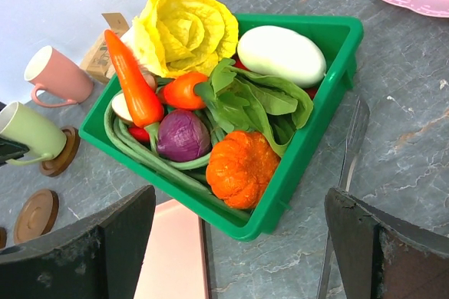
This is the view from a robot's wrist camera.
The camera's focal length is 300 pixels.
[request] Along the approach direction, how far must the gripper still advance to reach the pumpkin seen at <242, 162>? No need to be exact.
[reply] 93 mm
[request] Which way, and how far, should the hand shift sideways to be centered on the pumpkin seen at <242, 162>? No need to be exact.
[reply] 3 mm right
